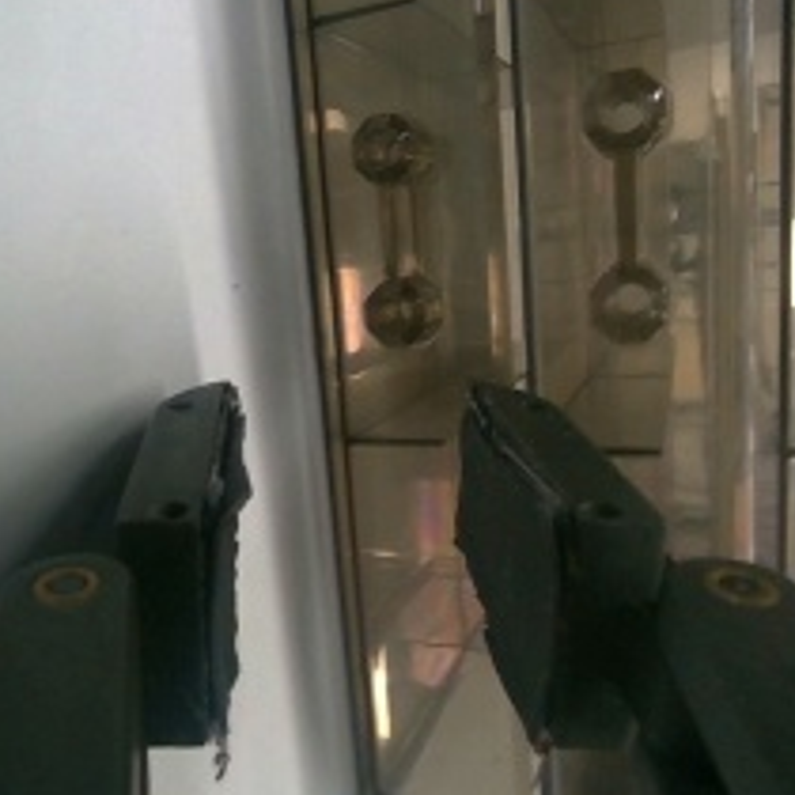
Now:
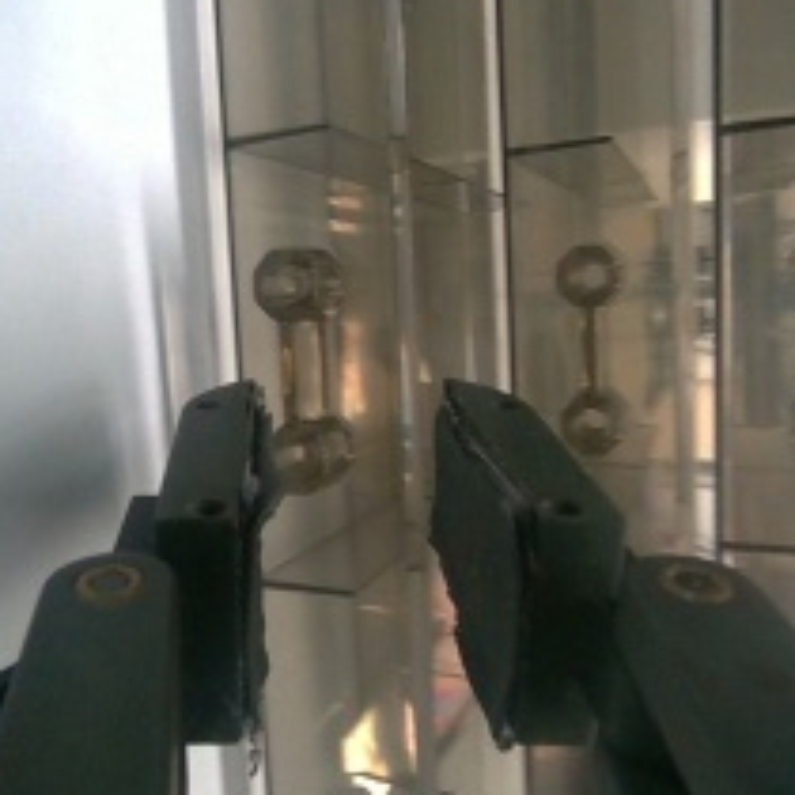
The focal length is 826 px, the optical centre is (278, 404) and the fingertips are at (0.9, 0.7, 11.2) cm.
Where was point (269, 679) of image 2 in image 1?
[241, 678]
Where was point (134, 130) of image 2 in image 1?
out of view
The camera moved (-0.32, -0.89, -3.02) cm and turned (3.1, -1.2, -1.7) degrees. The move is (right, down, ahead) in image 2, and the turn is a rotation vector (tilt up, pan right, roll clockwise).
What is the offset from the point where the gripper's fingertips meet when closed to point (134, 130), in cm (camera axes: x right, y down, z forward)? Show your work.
Same point in image 1: out of view, so can't triangulate
Estimated depth ≈ 11.9 cm
Right of the camera = (x − centre x) × depth / focal length = (134 − 278) × 11.9 / 826 = -2.1 cm
Down from the camera = (y − centre y) × depth / focal length = (130 − 404) × 11.9 / 826 = -3.9 cm
From the fingertips = (right, down, depth) − fingertips = (-2.1, -3.9, 11.9) − (0.9, 0.7, 11.2) = (-3.0, -4.6, 0.7) cm
If I closed now, would that point be between the fingertips? no
